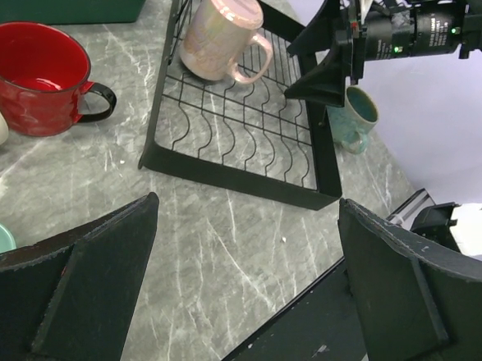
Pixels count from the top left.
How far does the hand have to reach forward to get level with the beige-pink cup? 0.341 m
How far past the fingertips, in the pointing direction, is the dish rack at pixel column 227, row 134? 0.277 m
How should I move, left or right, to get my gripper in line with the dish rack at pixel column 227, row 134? Left
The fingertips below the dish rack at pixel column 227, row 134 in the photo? Yes
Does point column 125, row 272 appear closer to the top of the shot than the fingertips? No
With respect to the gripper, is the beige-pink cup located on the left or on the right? Left
